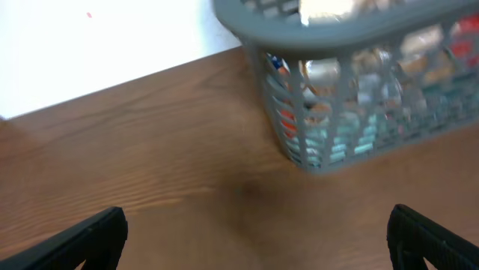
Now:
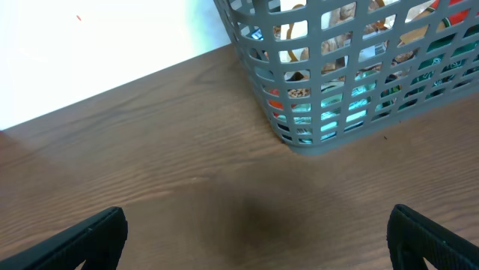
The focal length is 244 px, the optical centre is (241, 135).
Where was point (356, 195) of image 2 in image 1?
[356, 217]
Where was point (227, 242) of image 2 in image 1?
[235, 253]
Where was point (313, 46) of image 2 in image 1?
[337, 102]
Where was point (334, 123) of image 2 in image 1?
[343, 152]
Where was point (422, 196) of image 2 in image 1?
hidden
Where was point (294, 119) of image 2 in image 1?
[307, 150]
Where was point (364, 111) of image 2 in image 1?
[371, 144]
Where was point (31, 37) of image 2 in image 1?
[40, 32]
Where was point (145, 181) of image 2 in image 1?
[156, 187]
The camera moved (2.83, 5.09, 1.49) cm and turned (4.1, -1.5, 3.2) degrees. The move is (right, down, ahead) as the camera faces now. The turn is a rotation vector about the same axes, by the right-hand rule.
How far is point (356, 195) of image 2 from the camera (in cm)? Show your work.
Match in image 1: (356, 217)
Lens distortion: small
Without the rotation = (356, 217) rotated by (-4.1, 1.5, -3.2) degrees = (372, 231)
Parallax in y = 231 - 195 = 36 px
Pixels from centre = 231 - 135 = 96 px
Depth = (focal length · move down - pixels from centre · move ahead) / parallax = (244 · 5.09 - 96 · 1.49) / 36 = (1241.96 - 143.04) / 36 = 1098.92 / 36 = 30.5 cm
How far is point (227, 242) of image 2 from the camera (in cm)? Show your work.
Match in image 1: (235, 253)
Lens distortion: small
Without the rotation = (235, 253) rotated by (-4.1, 1.5, -3.2) degrees = (249, 275)
Parallax in y = 275 - 242 = 33 px
Pixels from centre = 275 - 135 = 140 px
Depth = (focal length · move down - pixels from centre · move ahead) / parallax = (244 · 5.09 - 140 · 1.49) / 33 = (1241.96 - 208.6) / 33 = 1033.36 / 33 = 31.3 cm
